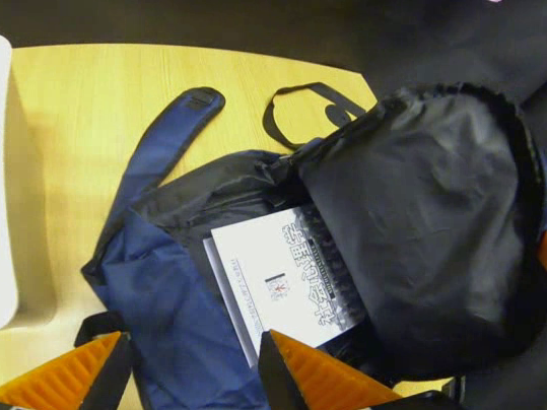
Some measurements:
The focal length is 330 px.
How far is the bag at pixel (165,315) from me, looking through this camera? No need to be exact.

27 centimeters

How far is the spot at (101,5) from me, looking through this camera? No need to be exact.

30 centimeters

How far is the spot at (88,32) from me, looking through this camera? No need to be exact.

34 centimeters

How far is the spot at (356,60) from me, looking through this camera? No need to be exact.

58 centimeters

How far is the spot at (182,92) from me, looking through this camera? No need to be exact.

41 centimeters

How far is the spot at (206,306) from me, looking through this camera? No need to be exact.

28 centimeters

